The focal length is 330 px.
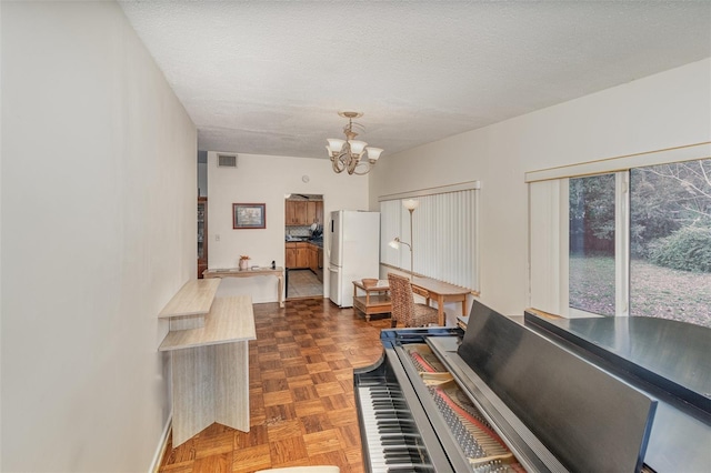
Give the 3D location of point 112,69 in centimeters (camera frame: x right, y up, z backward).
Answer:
(-100, 69, -137)

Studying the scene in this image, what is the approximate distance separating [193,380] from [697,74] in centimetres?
369

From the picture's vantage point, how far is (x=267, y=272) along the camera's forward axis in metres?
5.37

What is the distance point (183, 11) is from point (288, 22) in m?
0.47

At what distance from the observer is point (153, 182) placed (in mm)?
1976

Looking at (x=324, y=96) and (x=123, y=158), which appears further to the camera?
(x=324, y=96)

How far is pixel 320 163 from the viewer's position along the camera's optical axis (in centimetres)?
590

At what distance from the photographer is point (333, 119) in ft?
10.9

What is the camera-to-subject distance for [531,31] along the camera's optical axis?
169cm

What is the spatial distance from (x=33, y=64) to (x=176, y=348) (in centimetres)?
164

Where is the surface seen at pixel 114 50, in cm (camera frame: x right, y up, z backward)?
(-101, 78, -140)

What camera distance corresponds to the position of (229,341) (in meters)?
2.08

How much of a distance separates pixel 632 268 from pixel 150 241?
322 centimetres

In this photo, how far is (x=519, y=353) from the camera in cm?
123

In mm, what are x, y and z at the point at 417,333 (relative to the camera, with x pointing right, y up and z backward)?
(359, -566, -1942)

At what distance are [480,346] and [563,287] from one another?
1.84m

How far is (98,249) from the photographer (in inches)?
47.9

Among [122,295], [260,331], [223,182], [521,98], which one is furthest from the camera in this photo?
[223,182]

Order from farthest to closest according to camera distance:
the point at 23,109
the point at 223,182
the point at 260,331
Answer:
the point at 223,182, the point at 260,331, the point at 23,109

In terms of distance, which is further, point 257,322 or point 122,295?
point 257,322

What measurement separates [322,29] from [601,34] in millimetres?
1436

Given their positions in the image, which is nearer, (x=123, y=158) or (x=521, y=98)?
(x=123, y=158)

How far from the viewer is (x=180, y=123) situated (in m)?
2.86
